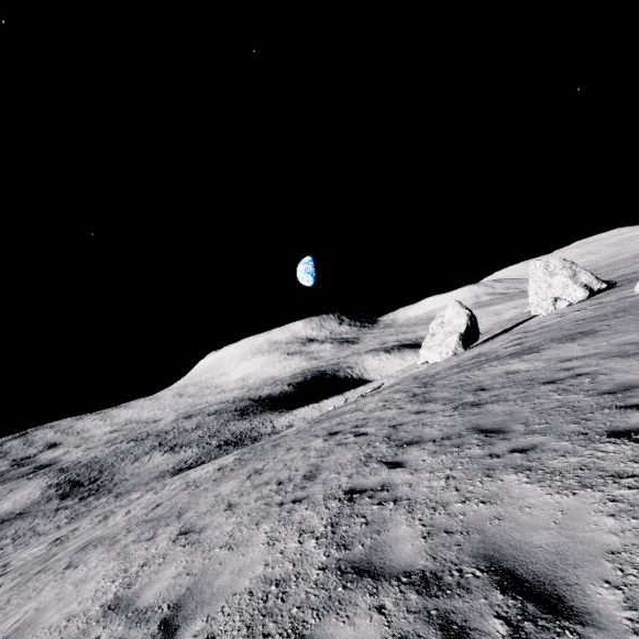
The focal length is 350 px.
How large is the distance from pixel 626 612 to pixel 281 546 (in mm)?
4106

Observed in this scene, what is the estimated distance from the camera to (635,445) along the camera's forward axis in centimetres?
423

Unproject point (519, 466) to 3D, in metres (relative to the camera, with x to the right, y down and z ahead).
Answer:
(2.84, 2.10, 4.79)

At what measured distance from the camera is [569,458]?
4.53 metres

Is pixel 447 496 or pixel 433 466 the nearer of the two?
pixel 447 496

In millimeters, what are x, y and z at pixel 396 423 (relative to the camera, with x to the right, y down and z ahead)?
(2263, 3088, 10042)

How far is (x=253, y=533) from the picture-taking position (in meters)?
5.95

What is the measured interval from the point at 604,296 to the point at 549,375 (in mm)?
20375

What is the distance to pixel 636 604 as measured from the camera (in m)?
2.35

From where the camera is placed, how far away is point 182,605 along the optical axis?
4.55m

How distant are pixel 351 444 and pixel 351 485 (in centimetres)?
324

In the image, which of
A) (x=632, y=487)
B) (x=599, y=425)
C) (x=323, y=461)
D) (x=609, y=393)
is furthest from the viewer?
(x=323, y=461)

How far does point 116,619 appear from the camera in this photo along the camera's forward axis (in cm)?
493

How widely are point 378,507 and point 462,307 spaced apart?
121 ft

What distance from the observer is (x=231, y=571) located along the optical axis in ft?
16.2

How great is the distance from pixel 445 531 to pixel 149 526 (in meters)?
9.17

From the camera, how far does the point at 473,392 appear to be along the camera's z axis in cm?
1045

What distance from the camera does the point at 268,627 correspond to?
348cm

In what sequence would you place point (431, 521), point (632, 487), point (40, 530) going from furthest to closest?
1. point (40, 530)
2. point (431, 521)
3. point (632, 487)

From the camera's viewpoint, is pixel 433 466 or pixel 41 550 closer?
pixel 433 466

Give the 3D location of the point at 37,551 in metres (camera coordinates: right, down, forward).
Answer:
(-15.83, 13.20, 19.91)

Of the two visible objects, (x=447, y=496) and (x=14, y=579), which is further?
(x=14, y=579)

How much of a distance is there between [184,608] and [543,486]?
189 inches
